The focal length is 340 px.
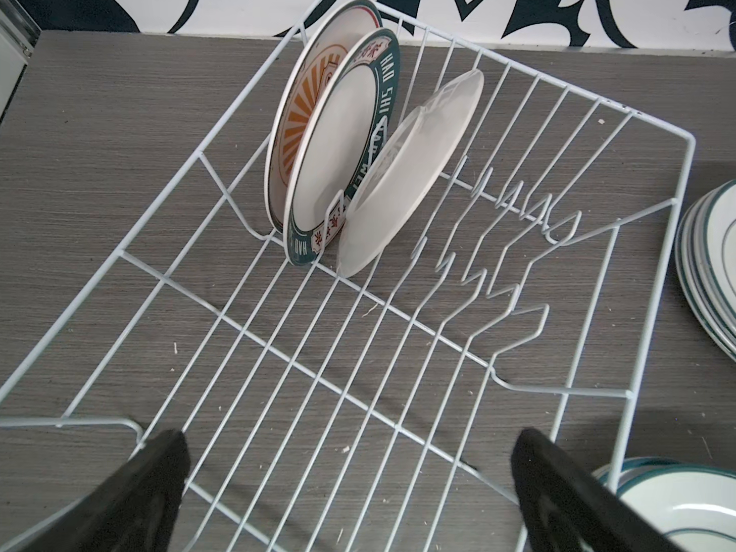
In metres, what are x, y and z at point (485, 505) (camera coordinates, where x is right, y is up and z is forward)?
(0.094, -0.176, 0.294)

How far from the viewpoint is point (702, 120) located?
0.444m

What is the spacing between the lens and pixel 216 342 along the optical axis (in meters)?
0.308

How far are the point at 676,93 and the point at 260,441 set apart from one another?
62.3 centimetres

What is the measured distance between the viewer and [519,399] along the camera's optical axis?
32.1 centimetres

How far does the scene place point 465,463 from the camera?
301mm

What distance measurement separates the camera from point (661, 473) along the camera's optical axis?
27.6 centimetres

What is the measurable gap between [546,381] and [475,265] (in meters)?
0.116

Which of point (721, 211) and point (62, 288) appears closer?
point (62, 288)

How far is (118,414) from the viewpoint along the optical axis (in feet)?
0.935

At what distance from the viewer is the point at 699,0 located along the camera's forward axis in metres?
0.453

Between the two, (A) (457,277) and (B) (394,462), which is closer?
(B) (394,462)

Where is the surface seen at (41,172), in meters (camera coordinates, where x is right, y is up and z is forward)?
(-0.365, 0.108, 0.345)

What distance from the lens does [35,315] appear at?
30.3 cm

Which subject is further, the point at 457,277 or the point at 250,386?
the point at 457,277

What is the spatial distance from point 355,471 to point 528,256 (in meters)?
0.256

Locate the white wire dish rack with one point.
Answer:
(374, 388)

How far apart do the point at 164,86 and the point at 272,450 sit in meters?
0.411
